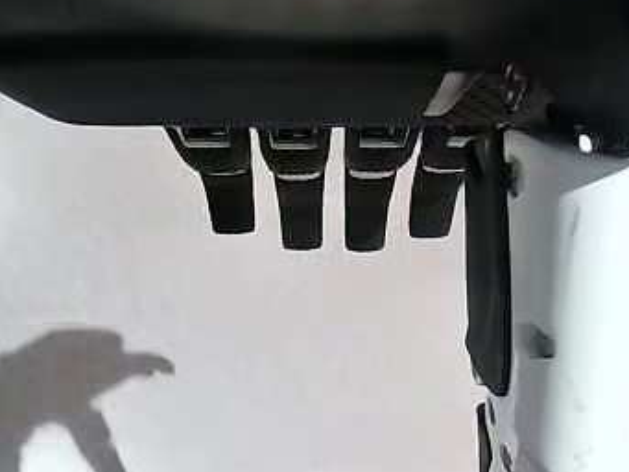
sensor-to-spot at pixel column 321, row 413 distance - 0.692 metres
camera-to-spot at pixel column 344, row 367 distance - 0.728 metres
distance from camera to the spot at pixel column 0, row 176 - 0.653 metres
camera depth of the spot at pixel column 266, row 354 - 0.692 metres
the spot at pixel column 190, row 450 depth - 0.616 metres
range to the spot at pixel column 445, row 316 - 0.823 metres
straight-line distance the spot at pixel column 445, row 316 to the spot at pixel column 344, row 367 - 0.182 metres
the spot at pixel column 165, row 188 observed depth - 0.726 metres
